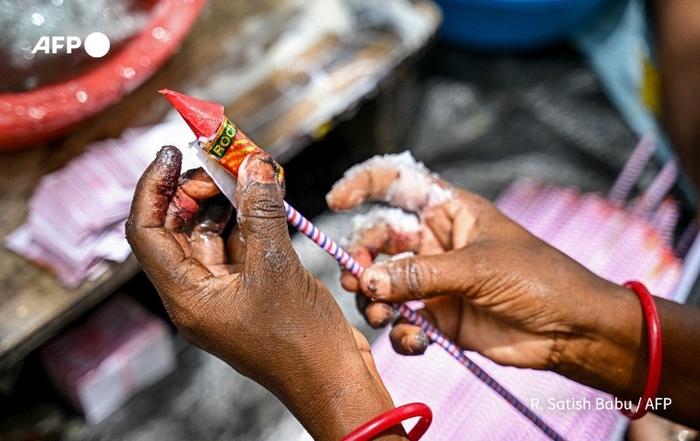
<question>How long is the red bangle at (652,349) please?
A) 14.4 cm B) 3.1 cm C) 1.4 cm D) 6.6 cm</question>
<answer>D</answer>
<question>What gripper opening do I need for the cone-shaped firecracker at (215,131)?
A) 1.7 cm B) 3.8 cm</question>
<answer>A</answer>
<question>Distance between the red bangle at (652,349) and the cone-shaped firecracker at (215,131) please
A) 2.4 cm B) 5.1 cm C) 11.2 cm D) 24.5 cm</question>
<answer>D</answer>
